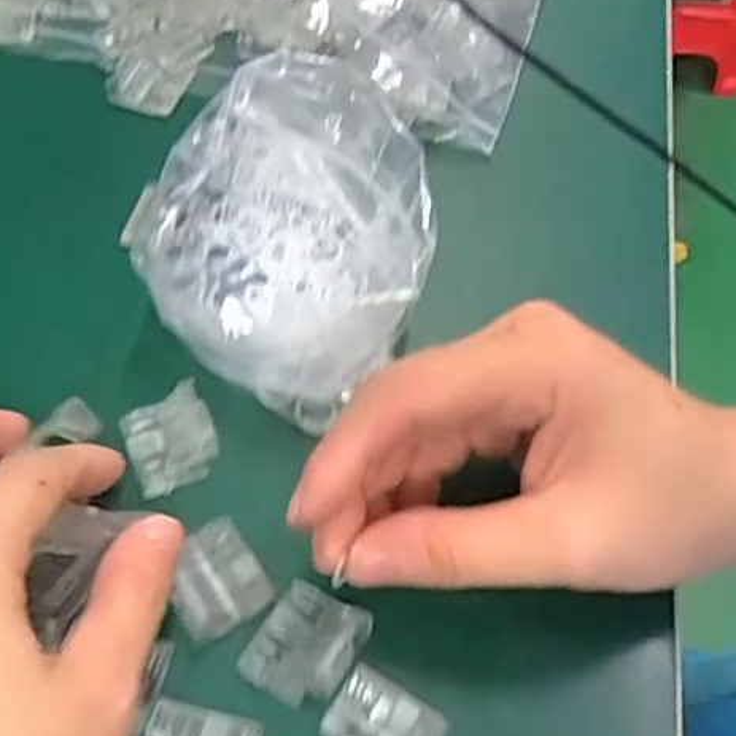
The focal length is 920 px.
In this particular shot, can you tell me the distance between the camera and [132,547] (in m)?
0.23

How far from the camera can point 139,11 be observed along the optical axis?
385 millimetres

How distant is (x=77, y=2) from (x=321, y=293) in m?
0.19

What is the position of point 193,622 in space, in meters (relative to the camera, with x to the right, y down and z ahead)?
(-0.047, 0.069, 0.247)

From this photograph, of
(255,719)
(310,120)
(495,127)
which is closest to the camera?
(255,719)

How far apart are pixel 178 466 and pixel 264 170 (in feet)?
0.37

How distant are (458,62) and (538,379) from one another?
0.20 meters

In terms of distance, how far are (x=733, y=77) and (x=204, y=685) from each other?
174.9 cm

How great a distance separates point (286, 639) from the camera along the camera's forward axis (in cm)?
24.8

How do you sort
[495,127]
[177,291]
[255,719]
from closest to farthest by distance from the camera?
1. [255,719]
2. [177,291]
3. [495,127]

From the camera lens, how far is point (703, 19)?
1527 mm

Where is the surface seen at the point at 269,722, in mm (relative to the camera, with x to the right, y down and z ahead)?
(-26, 92, 238)

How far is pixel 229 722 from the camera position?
0.23 meters

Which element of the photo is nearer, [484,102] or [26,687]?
[26,687]

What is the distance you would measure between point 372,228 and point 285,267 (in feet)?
0.11

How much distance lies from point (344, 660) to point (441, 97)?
0.22 metres

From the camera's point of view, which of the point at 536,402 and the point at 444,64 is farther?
the point at 444,64

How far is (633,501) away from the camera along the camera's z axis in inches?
8.59

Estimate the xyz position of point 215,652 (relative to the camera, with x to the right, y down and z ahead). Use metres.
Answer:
(-0.041, 0.076, 0.245)

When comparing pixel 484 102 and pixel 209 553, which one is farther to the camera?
pixel 484 102

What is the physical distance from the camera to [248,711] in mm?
239

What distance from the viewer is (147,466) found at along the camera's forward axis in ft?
0.90

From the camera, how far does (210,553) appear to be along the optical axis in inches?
10.22
